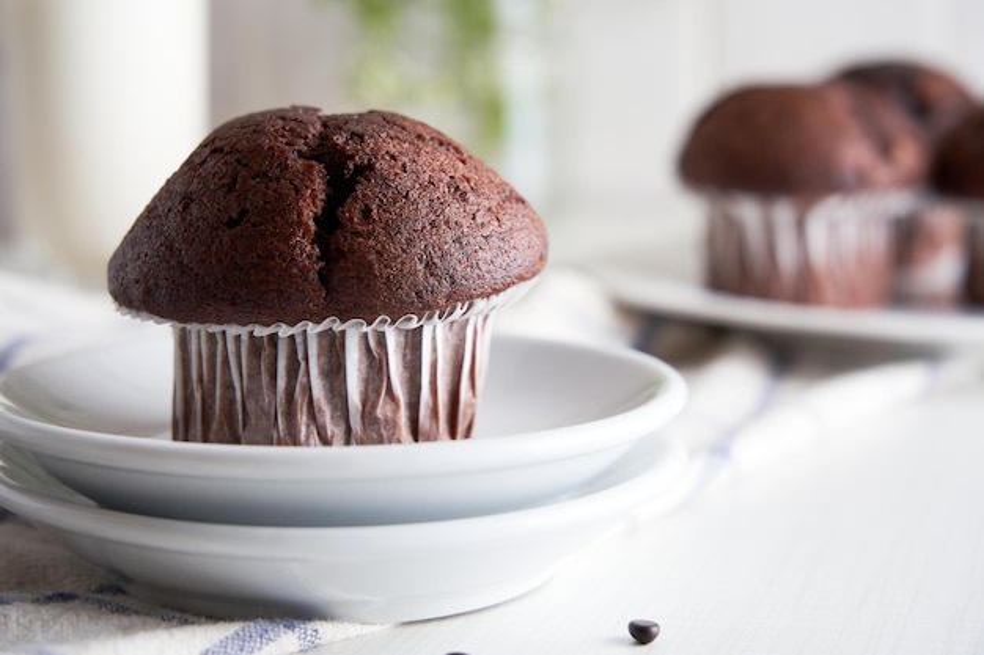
distance from the pleated paper cup at [335, 379] to the chocolate muffin at [329, 280] is roughly 2.5 centimeters
The chocolate muffin at [329, 280] is roughly 7.7 centimeters across.
The camera sees the pleated paper cup at [335, 379] at a depth of 37.6 centimeters.
